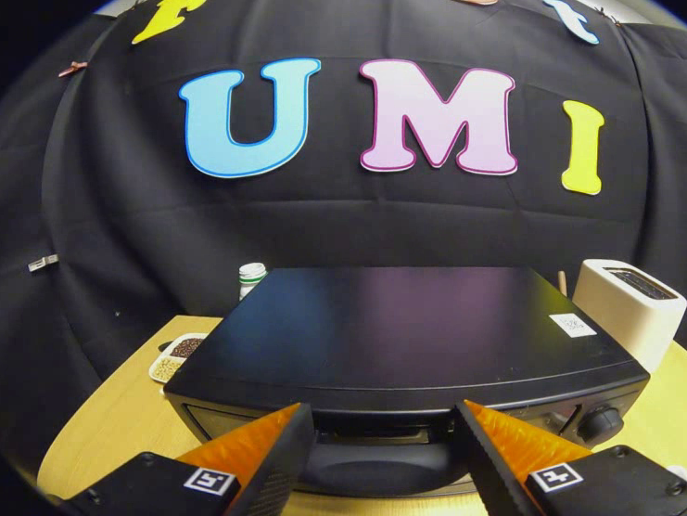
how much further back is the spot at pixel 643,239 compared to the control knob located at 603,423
roughly 51.1 cm
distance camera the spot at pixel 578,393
roughly 12.0 cm
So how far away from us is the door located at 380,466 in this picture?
roughly 11.1 cm
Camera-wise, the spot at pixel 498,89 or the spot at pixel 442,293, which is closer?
the spot at pixel 442,293
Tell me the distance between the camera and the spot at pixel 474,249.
roughly 65.6 cm
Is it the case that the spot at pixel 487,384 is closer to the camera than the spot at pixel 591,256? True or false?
true
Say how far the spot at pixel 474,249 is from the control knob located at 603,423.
roughly 57.6 cm
